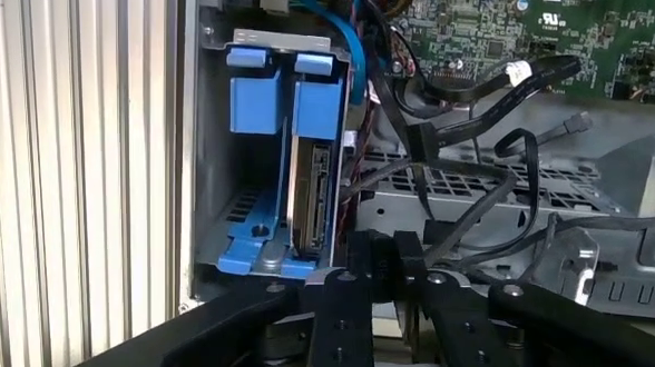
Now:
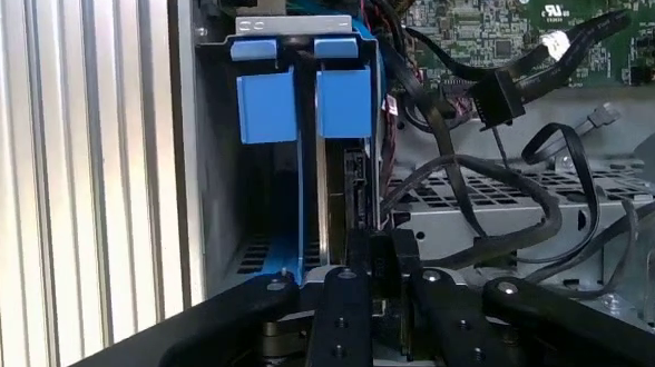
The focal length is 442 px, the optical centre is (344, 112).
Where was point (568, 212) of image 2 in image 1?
[511, 212]
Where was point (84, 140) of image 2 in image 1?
[113, 81]
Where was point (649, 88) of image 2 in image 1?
[630, 103]
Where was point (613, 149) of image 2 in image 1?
[584, 153]
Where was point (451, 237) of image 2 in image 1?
[407, 217]
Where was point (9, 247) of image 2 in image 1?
[50, 161]
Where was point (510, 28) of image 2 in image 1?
[505, 31]
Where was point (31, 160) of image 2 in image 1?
[69, 92]
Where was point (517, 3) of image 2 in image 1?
[515, 8]
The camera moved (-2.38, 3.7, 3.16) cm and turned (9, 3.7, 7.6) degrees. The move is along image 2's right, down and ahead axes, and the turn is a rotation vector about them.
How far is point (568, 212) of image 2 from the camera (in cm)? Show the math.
Match in image 1: (511, 212)
Lens distortion: small
With the camera's turn undone = (511, 212) rotated by (-9, -3.7, -7.6) degrees = (502, 263)
Disparity in x = 502 - 568 = -66 px
Pixels from centre = 502 - 344 = 158 px
Depth = (focal length * move right - pixels from centre * move ahead) / disparity = (442 * (-2.38) - 158 * 3.16) / (-66) = (-1051.96 - 499.28) / (-66) = -1551.24 / (-66) = 23.5 cm
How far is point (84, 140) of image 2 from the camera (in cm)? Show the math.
Match in image 1: (113, 81)
Lens distortion: small
With the camera's turn undone = (113, 81) rotated by (-9, -3.7, -7.6) degrees = (76, 185)
Disparity in y = 185 - 140 = 45 px
Pixels from centre = 185 - 112 = 73 px
Depth = (focal length * move down - pixels from centre * move ahead) / disparity = (442 * 3.7 - 73 * 3.16) / 45 = (1635.4 - 230.68) / 45 = 1404.72 / 45 = 31.2 cm
